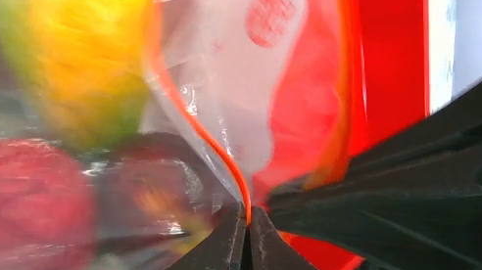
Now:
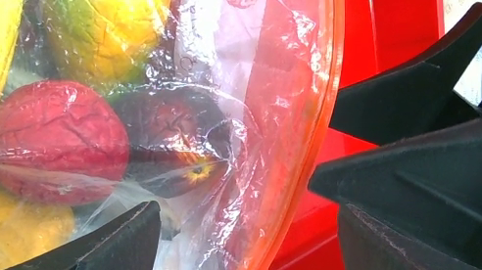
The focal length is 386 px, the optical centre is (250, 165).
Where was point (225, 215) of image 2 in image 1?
hidden
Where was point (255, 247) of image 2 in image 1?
hidden
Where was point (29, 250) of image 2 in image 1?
out of view
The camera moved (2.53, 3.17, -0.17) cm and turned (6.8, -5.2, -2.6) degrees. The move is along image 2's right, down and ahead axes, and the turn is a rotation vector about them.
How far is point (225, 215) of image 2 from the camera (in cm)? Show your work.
In image 1: hidden, so can't triangulate
Depth ≈ 18.9 cm
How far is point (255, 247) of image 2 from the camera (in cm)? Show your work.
In image 1: hidden, so can't triangulate
Depth ≈ 19.0 cm
